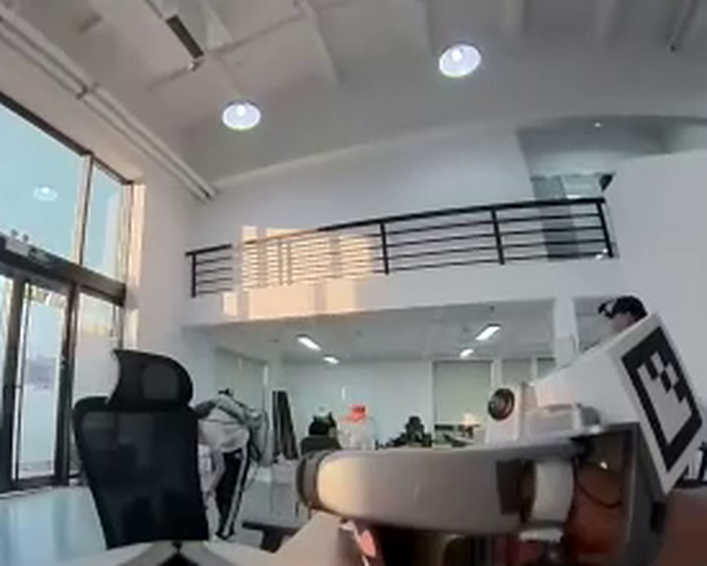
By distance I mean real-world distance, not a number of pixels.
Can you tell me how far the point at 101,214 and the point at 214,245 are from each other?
76.43 inches

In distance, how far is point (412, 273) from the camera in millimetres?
5385

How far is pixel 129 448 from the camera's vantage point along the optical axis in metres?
0.816

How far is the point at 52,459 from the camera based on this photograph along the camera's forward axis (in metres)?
3.022

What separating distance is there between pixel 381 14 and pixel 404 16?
329mm

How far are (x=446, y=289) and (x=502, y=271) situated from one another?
74.6cm

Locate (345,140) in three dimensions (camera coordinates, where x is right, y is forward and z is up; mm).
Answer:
(-33, 5990, 2100)

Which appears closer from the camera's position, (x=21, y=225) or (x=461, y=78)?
(x=21, y=225)

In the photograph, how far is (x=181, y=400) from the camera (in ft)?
3.559

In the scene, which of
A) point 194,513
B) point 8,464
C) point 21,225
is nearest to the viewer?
point 194,513

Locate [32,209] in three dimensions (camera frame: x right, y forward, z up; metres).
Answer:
(-3.348, 3.284, 0.978)

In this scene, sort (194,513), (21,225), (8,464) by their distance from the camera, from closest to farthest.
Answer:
(194,513) → (8,464) → (21,225)

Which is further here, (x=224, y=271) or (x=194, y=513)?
(x=224, y=271)

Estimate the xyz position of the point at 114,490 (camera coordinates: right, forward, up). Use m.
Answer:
(-0.529, 0.712, -0.494)

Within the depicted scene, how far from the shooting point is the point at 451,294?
5257 mm

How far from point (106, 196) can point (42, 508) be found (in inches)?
164.22

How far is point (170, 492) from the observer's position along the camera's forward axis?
906 millimetres

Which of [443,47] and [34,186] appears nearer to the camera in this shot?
[34,186]

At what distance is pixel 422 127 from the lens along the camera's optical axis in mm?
5864

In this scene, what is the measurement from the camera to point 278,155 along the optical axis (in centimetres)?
608.9

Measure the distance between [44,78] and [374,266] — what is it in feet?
15.427

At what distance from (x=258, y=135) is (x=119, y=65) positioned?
2.396 metres

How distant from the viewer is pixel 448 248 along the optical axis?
5.551 m
